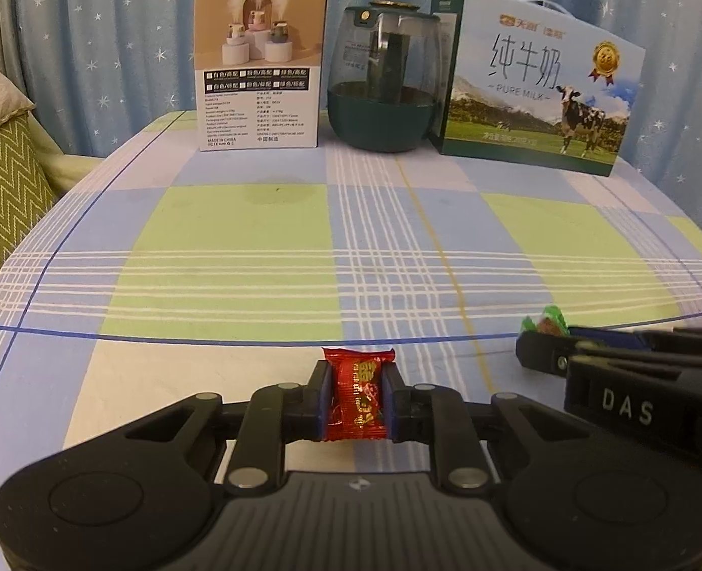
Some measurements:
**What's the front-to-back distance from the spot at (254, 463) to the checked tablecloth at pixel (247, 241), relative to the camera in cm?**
19.5

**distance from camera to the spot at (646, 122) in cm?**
50.8

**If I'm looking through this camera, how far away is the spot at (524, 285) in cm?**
24.7

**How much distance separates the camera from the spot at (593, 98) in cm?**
35.7

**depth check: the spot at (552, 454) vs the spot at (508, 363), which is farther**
spot at (508, 363)

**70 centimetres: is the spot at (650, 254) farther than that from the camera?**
no

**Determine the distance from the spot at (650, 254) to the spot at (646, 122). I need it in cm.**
44.0

